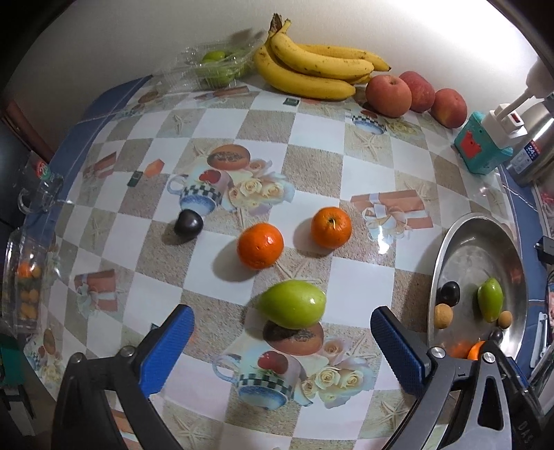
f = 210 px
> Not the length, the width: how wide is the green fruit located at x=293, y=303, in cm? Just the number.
4.8
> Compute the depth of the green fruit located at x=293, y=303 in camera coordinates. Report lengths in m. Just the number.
0.150
